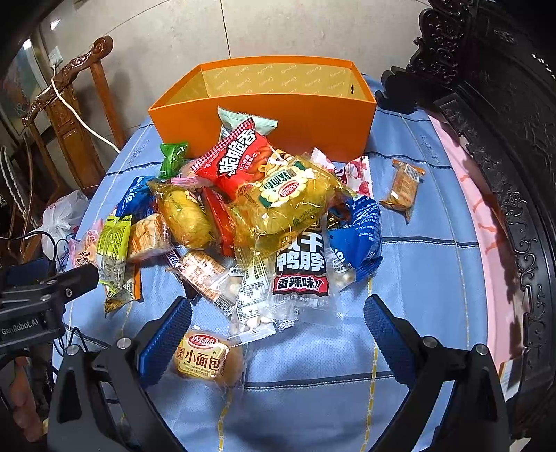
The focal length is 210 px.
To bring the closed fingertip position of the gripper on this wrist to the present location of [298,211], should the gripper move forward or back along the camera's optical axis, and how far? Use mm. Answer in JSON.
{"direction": "forward", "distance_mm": 40}

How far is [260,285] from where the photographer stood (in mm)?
172

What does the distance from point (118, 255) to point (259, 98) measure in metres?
0.263

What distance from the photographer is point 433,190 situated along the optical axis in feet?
0.935

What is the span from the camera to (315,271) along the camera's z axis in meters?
0.159

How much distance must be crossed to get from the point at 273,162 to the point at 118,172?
0.362 metres

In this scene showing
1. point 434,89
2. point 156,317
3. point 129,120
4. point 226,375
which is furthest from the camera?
point 129,120

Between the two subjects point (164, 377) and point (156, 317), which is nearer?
point (164, 377)

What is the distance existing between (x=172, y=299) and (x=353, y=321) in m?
0.212

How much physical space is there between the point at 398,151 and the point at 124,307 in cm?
50.7

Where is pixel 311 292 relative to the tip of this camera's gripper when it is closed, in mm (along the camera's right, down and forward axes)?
(23, 4, 21)

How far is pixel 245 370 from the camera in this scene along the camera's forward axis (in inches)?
7.37

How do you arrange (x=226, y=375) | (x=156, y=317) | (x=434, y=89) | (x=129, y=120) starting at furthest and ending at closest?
(x=129, y=120), (x=434, y=89), (x=156, y=317), (x=226, y=375)

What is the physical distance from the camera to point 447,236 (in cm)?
24.7

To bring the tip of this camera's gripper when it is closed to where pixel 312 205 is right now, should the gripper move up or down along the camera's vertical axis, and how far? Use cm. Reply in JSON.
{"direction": "up", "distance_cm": 6.2}

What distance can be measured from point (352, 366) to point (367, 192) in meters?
0.225

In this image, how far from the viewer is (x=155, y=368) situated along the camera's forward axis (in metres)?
0.063

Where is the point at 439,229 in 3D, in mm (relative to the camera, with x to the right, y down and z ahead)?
(236, -9, 252)

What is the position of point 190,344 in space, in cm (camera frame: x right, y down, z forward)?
(-8.4, 10.2, 17.1)

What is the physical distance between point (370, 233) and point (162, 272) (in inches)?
9.75

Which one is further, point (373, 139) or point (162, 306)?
point (373, 139)

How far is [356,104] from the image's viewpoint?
217 mm

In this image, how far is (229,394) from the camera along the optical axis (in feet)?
0.580

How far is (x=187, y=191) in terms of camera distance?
21.8cm

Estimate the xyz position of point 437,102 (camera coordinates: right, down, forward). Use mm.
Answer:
(386, -327, 334)

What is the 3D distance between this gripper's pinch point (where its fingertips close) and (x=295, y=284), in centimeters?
2.6

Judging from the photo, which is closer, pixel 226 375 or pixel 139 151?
pixel 226 375
